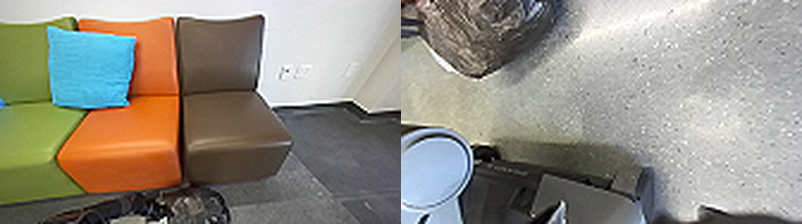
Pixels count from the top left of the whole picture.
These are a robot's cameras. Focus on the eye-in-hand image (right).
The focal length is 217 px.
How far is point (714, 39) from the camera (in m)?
0.430
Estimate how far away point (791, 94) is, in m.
0.386
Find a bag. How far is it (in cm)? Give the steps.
Pixel: (488, 34)
Endpoints: (426, 39), (535, 39)
Span in the image = 535 − 426 = 109 px
Physical span ≈ 27.9 cm
Depth = focal length × physical span ÷ span in the image = 217 × 27.9 ÷ 109 = 55.5 cm
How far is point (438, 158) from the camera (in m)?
0.332
